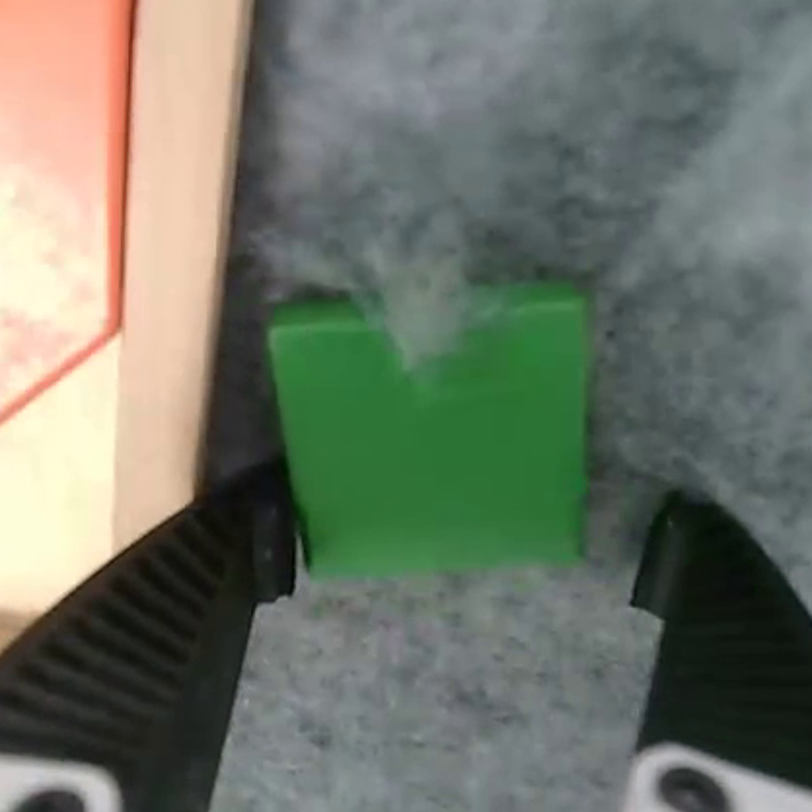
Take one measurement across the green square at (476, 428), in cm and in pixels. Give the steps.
Actual span ≈ 3.6 cm
Endpoints: (287, 444), (584, 420)
Apparent span = √((584 - 287)² + (444 - 420)²) = 298 px
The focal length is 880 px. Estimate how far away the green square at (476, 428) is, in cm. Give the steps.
Depth = focal length × actual span / apparent span = 880 × 3.6 / 298 = 10.6 cm
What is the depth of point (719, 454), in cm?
11.1
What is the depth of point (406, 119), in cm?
9.3
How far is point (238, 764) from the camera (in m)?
0.140
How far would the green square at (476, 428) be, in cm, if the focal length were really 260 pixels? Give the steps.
Depth = focal length × actual span / apparent span = 260 × 3.6 / 298 = 3.1 cm
